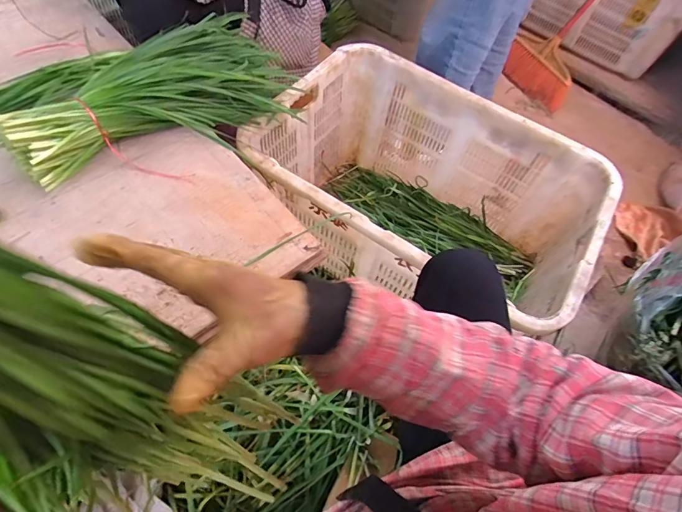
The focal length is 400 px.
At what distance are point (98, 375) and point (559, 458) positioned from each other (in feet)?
1.02

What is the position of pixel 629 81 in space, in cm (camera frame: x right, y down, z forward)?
(104.8, -63.2, 144.1)

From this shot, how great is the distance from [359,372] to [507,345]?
13.0 centimetres

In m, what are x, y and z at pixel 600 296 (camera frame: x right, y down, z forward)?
(0.676, 0.106, 1.035)

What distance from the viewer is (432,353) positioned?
306mm

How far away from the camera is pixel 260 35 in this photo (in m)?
0.91

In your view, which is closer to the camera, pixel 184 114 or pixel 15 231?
pixel 15 231

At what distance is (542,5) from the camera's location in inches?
62.74

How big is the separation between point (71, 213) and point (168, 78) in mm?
254

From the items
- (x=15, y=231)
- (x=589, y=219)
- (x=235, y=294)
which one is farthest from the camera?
(x=589, y=219)

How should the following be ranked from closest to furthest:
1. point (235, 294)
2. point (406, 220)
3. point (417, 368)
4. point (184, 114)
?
point (235, 294), point (417, 368), point (184, 114), point (406, 220)

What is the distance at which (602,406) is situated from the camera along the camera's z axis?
282 millimetres

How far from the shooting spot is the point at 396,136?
1059 millimetres

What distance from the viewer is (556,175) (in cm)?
85.7

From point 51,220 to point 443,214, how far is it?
2.737ft

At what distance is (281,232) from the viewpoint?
1.959 feet

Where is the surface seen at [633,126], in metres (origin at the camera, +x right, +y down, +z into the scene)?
(1.098, -0.487, 1.490)

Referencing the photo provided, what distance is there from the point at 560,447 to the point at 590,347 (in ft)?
2.61

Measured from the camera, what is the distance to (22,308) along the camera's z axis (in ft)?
0.61

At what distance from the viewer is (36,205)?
583mm

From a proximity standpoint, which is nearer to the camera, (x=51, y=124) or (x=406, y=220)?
(x=51, y=124)

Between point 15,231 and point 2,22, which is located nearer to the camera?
point 15,231

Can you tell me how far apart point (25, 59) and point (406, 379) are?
901 millimetres
